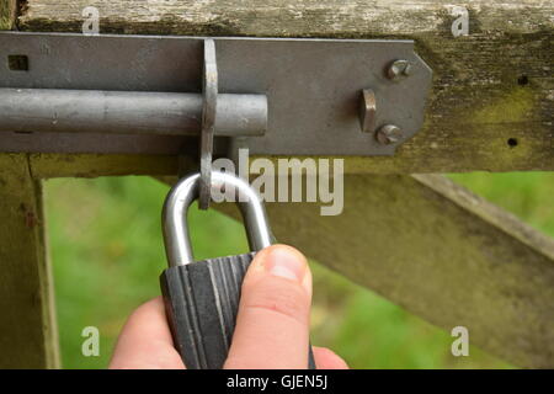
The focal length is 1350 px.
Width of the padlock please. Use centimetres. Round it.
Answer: 5 cm
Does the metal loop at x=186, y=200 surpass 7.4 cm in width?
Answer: No
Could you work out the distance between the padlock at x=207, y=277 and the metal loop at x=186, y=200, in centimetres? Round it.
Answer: 3 cm
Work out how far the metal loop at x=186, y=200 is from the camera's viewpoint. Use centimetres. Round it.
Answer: 46 cm
